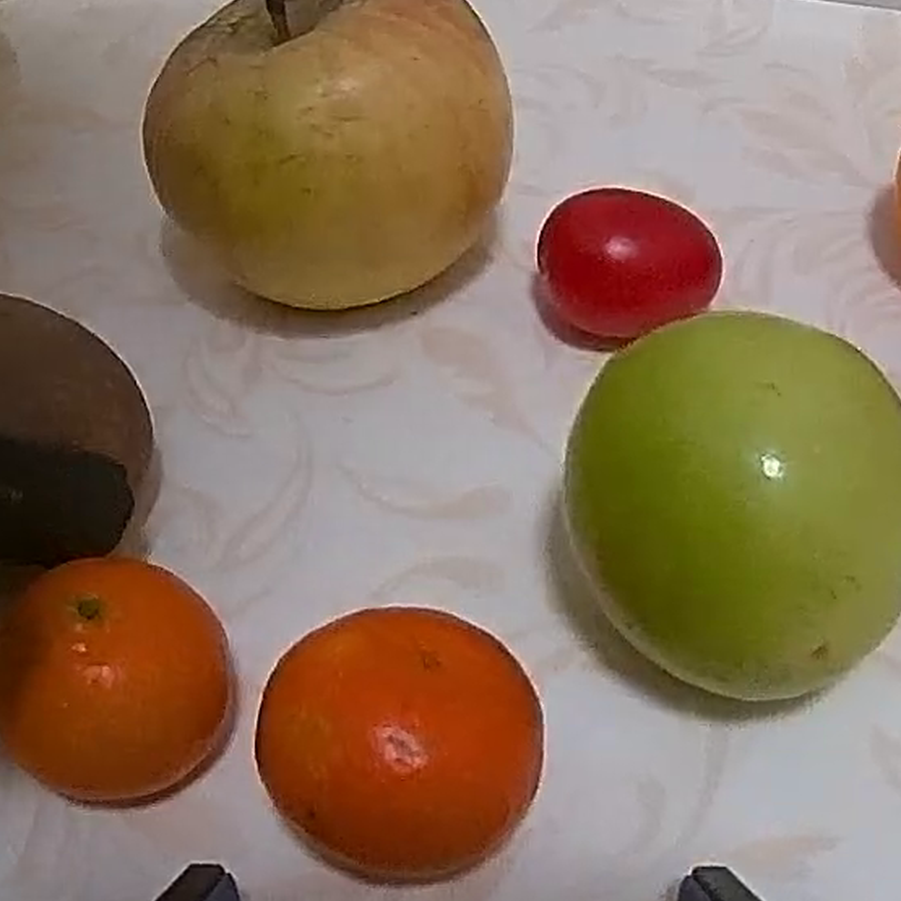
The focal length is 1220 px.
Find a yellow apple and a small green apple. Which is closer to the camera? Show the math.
Yellow apple: at (330, 130), depth: about 19.8 cm
Small green apple: at (744, 489), depth: about 15.5 cm
Depths: 15.5 < 19.8
Closer to the camera: small green apple
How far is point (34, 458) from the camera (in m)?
0.179
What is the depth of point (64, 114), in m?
0.300
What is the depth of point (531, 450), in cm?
21.9
